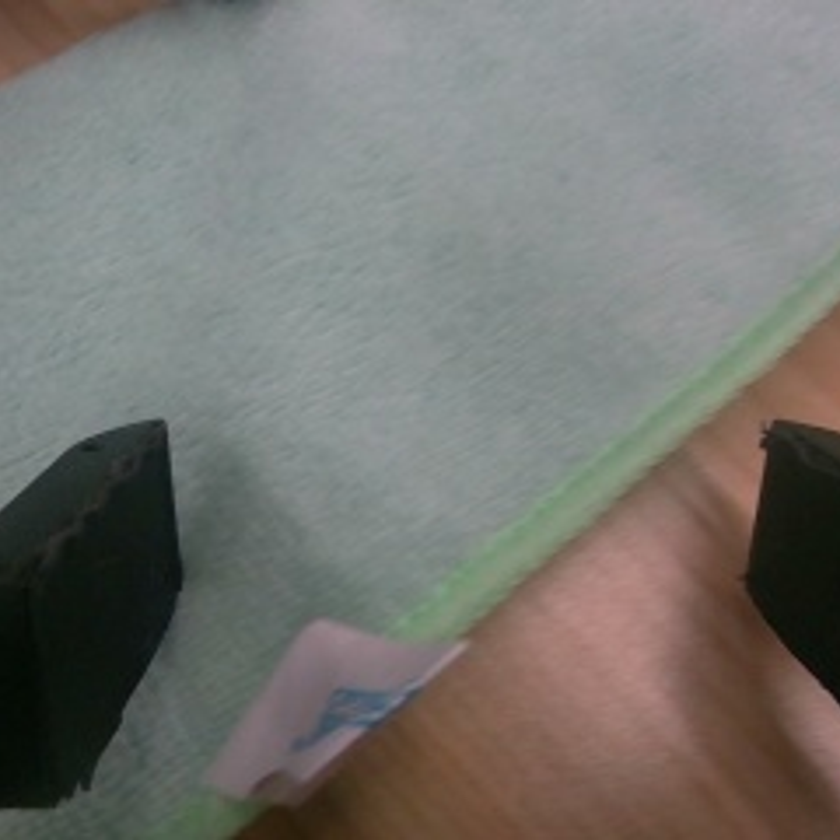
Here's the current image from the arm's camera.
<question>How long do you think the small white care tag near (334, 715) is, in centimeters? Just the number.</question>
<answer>2.8</answer>
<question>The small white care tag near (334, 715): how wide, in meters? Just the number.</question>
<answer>0.014</answer>
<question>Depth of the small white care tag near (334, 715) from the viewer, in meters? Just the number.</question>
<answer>0.097</answer>
